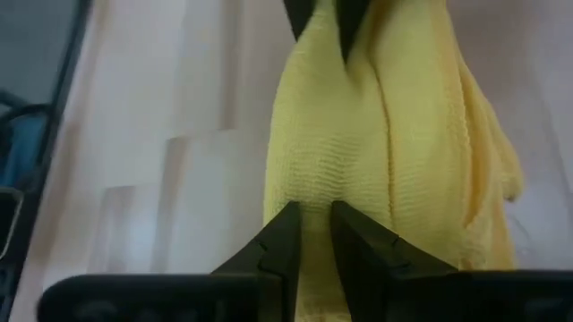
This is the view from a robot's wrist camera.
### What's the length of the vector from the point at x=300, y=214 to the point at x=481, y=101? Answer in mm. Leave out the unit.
87

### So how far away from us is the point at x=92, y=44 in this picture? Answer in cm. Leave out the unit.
22.6

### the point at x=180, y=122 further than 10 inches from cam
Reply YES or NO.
NO

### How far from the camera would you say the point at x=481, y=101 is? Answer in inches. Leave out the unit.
4.6

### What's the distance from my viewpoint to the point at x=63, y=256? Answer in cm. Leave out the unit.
17.7

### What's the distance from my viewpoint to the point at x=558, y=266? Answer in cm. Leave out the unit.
9.6

